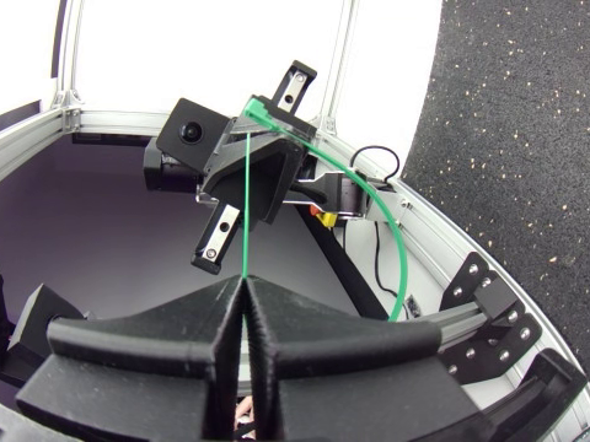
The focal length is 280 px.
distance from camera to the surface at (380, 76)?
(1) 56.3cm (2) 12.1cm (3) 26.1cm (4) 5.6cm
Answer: 1
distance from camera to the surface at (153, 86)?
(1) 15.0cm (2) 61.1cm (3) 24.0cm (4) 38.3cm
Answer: 2
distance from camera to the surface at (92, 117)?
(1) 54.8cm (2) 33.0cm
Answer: 1
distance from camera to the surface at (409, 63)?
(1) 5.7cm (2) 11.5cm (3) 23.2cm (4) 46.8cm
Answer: 4
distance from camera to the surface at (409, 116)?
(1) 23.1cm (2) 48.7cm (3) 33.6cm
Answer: 2
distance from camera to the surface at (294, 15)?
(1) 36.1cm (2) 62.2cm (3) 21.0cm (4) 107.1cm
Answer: 2
